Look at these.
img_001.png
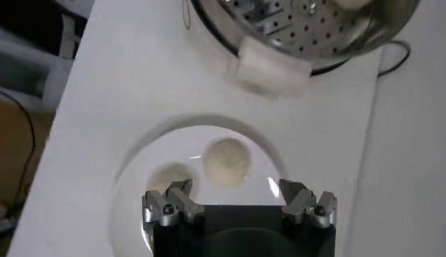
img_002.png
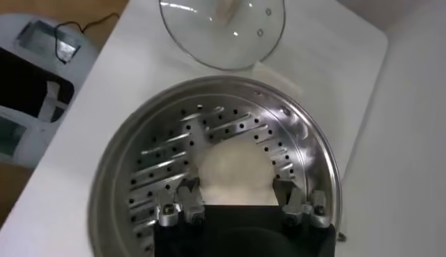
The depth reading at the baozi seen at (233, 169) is two hundred thirty-five millimetres.
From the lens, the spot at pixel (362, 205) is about four hundred seventy-two millimetres away.
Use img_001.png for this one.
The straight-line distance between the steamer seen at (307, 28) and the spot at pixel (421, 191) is four hundred twenty-seven millimetres.
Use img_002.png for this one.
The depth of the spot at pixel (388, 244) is three hundred ninety-one millimetres.
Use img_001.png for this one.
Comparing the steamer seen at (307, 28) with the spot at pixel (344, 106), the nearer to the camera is the steamer seen at (307, 28).
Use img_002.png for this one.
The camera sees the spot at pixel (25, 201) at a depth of four hundred three millimetres.
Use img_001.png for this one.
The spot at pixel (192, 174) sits four hundred ten millimetres from the camera.
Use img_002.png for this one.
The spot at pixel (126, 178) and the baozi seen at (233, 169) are one hundred fifty-six millimetres apart.
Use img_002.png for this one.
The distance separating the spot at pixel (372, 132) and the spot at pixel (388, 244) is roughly two hundred forty-eight millimetres.
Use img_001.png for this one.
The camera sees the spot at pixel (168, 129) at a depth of four hundred thirteen millimetres.
